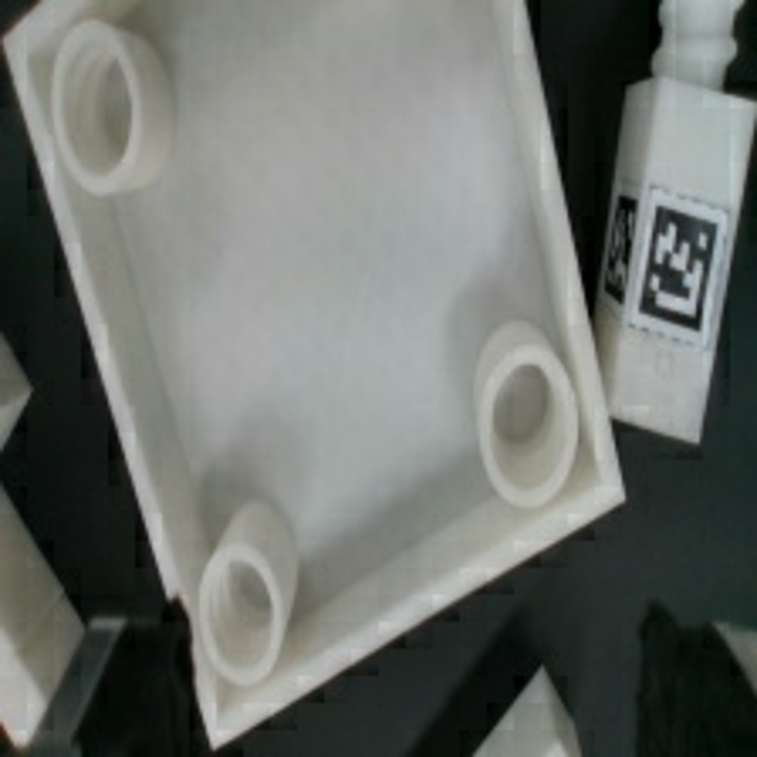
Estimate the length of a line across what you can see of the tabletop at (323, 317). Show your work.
Real span ≈ 17.0 cm
Edges: (102, 383), (572, 243)
Span in the image = √((572 − 102)² + (383 − 243)²) = 490 px
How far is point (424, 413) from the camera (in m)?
0.215
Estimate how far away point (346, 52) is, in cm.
20.0
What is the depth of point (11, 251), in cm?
22.4
